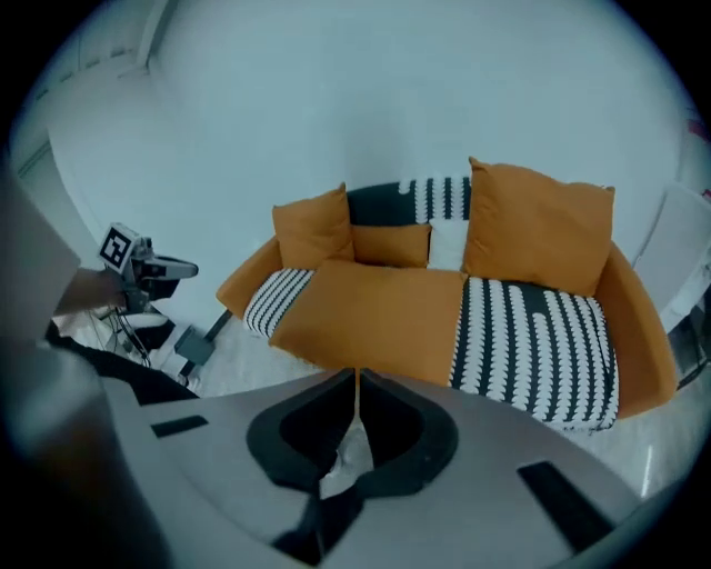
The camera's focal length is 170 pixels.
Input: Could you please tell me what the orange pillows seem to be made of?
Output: Soft fabric
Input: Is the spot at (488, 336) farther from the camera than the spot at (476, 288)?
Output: No.
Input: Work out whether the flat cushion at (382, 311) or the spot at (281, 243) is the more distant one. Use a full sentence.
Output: Between the spot at (281, 243) and the flat cushion at (382, 311), the one that lies farther from the camera is the spot at (281, 243).
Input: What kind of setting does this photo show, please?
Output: An indoor room with pale walls
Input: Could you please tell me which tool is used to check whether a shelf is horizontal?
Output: A spirit level
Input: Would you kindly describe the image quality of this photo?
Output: The image is slightly soft, with a cool bluish tint, fisheye distortion and dark corners.
